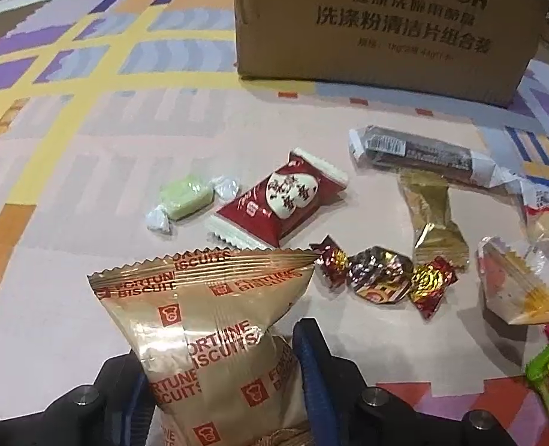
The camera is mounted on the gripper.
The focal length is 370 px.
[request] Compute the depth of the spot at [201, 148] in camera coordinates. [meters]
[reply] From the viewpoint of this photo, the spot at [201, 148] is 0.204 m away.
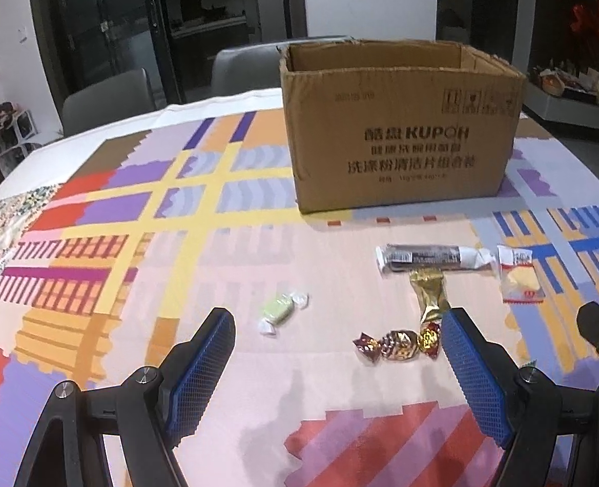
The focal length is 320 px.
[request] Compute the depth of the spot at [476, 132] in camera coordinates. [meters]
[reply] From the viewpoint of this photo, the spot at [476, 132] is 0.251 m away.
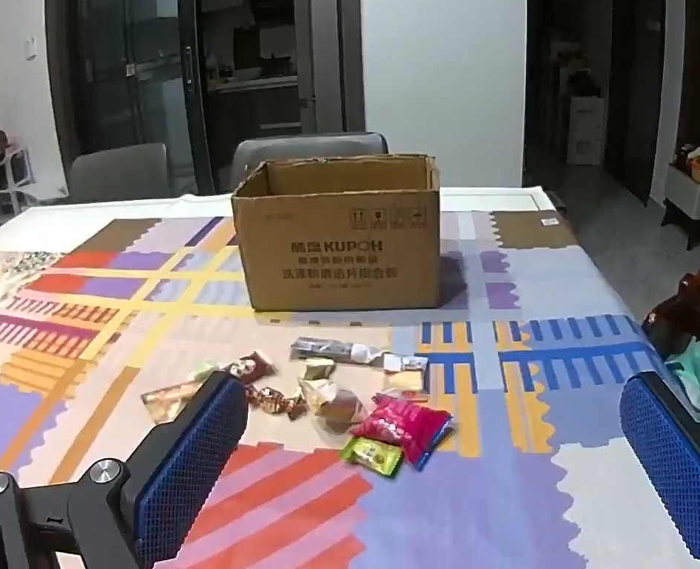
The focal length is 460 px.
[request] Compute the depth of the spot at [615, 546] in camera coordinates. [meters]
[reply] From the viewpoint of this photo, the spot at [615, 546] is 0.240 m away.
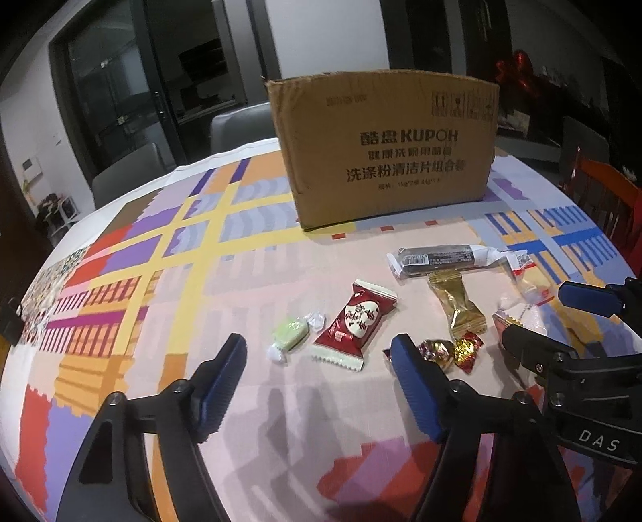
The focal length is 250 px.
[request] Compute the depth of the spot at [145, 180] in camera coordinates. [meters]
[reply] From the viewpoint of this photo, the spot at [145, 180] is 0.657 m away.
